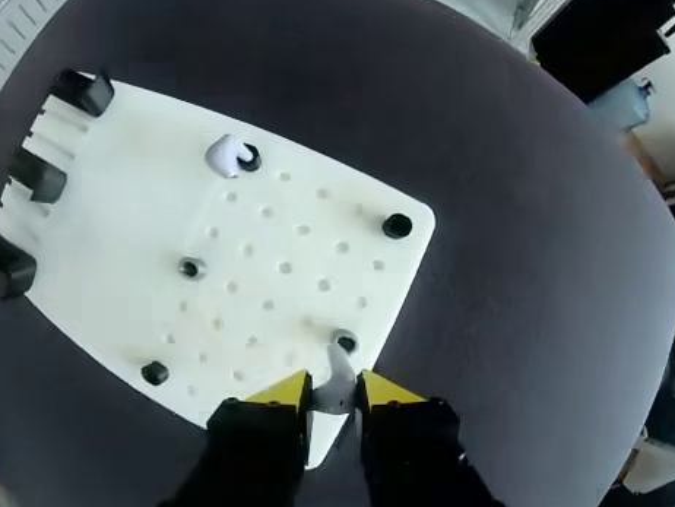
So is pixel column 145, row 420 further from the camera than 80mm, would you say? True or false?
Answer:
True
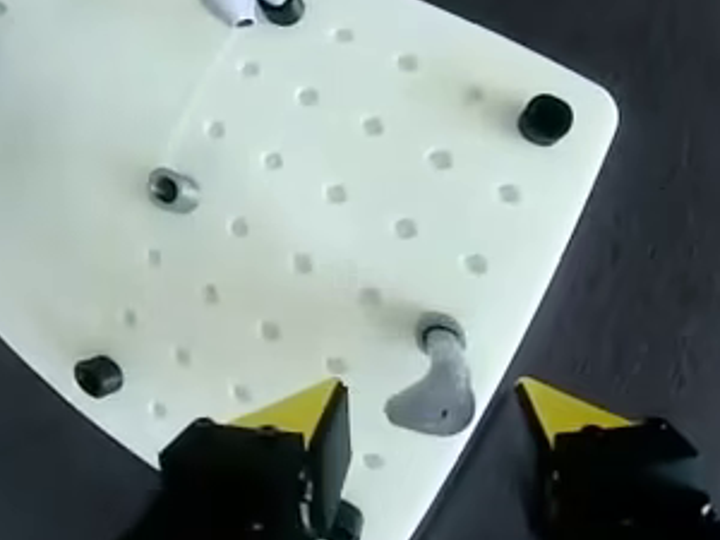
So is pixel column 322, row 250 further from the camera than 300mm, would you say? True or false?
Answer:
False
